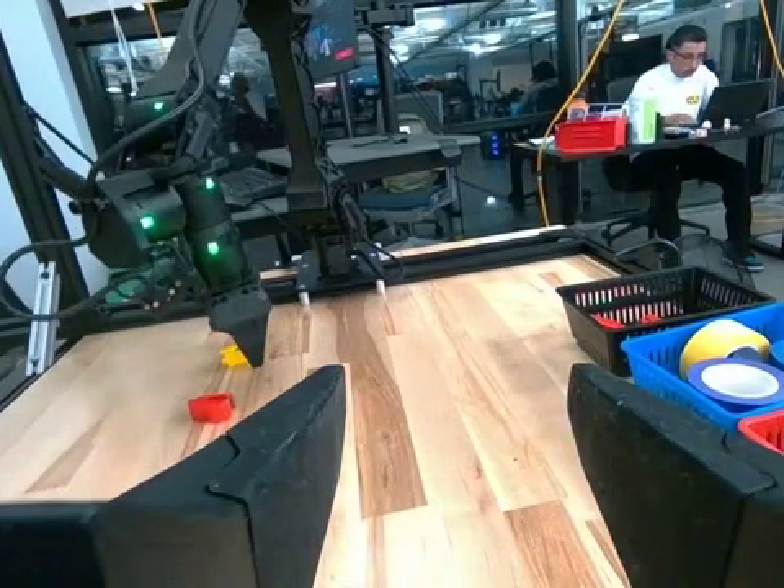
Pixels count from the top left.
How far must I translate sideways so my jaws align with the blue bin at [781, 320]?
Answer:
Looks like 0.281 m right.
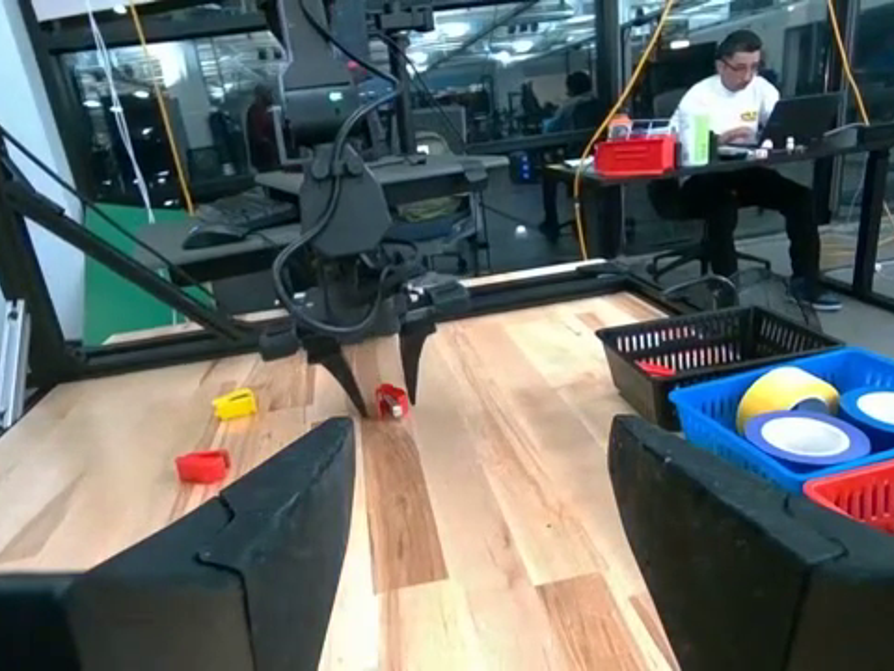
How far must I translate sideways so my jaws align with the yellow roll at [788, 390]?
Answer:
Looks like 0.214 m right.
